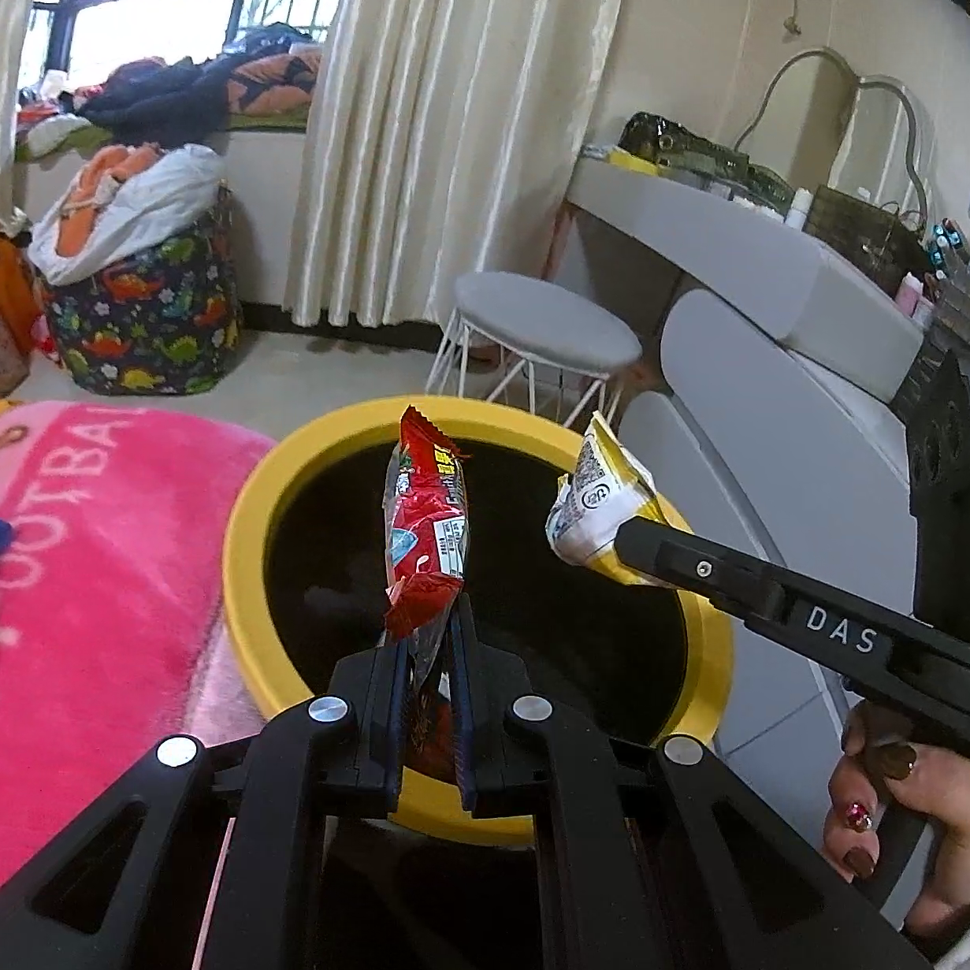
Input: To get to the yellow bin at pixel 247,544, must the red wrapper move right or left in the picture?
Output: Left
Input: Does the red wrapper have a width larger than 1 cm? Write 1 for yes and 0 for no.
Output: 1
Input: Does the yellow bin at pixel 247,544 have to move farther from or closer to the camera to get to the red wrapper?
Output: Closer
